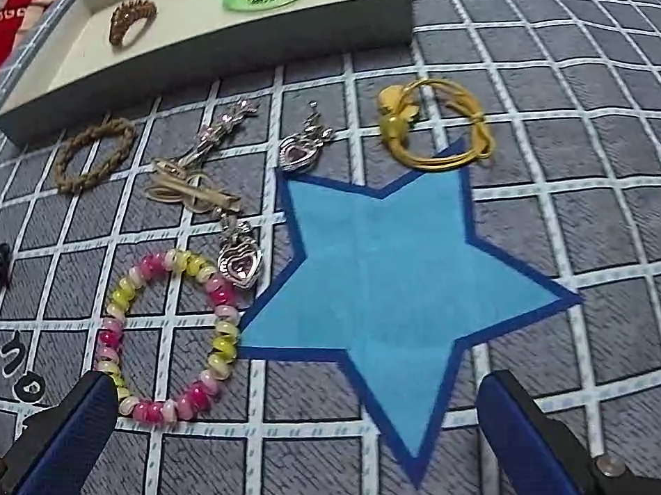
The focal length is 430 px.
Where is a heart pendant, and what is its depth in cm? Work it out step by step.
Location: (239, 257)
Edges: (218, 260), (261, 260)
Size in pixels = 261 - 218 = 43 px
Physical size ≈ 1.8 cm
Distance = focal length · physical size / size in pixels = 430 · 1.8 / 43 = 18.0 cm
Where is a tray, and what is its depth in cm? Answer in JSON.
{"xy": [69, 69], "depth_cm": 30.5}
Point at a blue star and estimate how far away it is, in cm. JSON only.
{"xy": [390, 285], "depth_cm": 15.4}
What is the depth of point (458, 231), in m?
0.158
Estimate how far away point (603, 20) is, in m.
0.204
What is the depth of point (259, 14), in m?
0.265
